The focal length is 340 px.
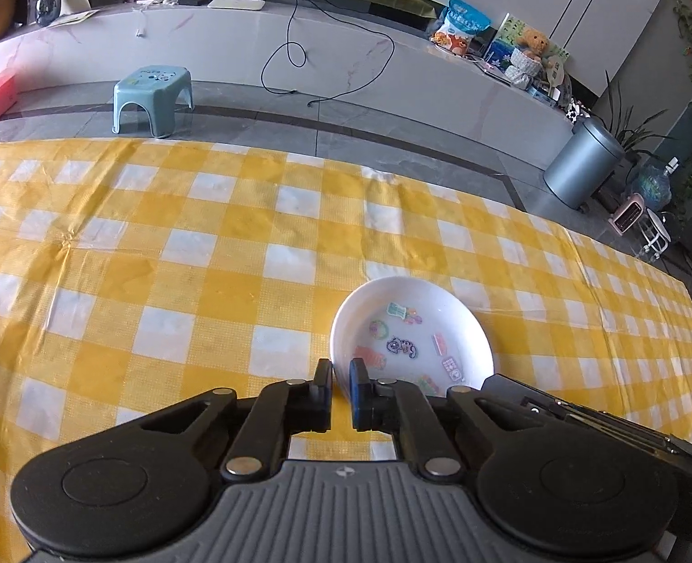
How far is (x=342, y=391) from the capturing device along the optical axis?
0.159 m

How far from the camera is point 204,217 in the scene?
0.656 feet

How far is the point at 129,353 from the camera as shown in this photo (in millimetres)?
141

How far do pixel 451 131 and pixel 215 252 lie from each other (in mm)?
1334

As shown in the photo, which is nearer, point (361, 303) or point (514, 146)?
point (361, 303)

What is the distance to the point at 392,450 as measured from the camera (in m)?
0.154

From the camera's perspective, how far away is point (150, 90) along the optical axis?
69.0 centimetres

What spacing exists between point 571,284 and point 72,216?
417 millimetres

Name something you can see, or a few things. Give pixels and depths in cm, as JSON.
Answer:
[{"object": "light-blue stool", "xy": [152, 99], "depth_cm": 70.1}, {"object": "yellow-and-white checked tablecloth", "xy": [206, 265], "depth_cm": 18.2}, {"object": "long white bench", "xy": [388, 65], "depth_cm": 102.8}, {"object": "grey bin", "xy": [583, 162], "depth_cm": 113.7}, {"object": "shallow white bowl", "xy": [410, 333], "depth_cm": 19.0}]

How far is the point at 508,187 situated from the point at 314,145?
0.758 m

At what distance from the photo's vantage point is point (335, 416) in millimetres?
156

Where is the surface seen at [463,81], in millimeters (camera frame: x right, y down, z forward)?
(446, -763, 1072)

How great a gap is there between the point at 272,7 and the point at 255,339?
1.231 meters

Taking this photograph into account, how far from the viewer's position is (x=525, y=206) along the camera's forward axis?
1148mm

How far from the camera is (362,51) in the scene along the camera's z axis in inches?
38.76

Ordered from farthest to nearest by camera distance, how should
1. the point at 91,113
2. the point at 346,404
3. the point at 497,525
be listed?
the point at 91,113 > the point at 346,404 > the point at 497,525

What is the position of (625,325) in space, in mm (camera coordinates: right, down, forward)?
(308, 46, 277)

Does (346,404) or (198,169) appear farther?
(198,169)
